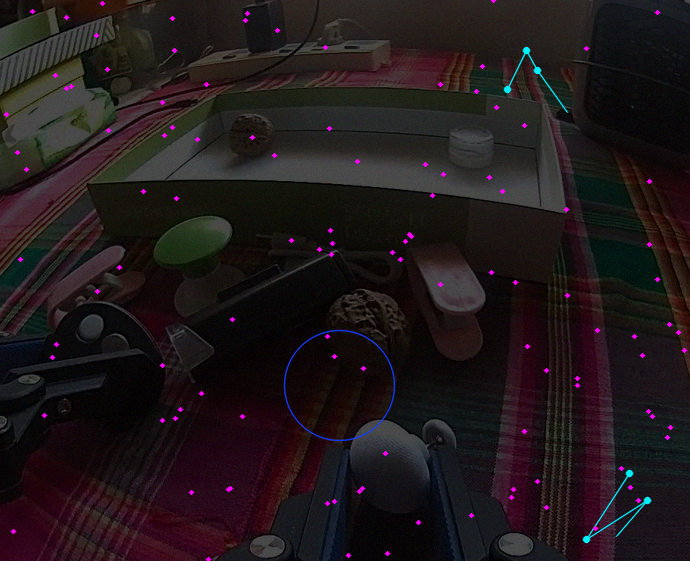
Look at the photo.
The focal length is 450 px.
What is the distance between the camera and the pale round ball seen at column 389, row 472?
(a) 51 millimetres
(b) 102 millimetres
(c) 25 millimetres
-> (b)
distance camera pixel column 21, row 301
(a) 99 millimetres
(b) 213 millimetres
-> (b)
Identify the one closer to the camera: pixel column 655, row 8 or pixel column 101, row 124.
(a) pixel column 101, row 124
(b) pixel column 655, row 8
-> (b)
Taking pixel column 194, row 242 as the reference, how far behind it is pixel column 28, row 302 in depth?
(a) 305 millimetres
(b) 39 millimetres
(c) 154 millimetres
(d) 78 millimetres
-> (b)
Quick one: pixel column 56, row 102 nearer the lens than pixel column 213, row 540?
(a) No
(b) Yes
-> (a)
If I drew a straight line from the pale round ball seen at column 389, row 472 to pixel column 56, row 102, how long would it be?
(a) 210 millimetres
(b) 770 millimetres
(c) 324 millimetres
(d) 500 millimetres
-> (d)
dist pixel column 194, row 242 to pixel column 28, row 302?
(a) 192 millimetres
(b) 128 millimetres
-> (b)
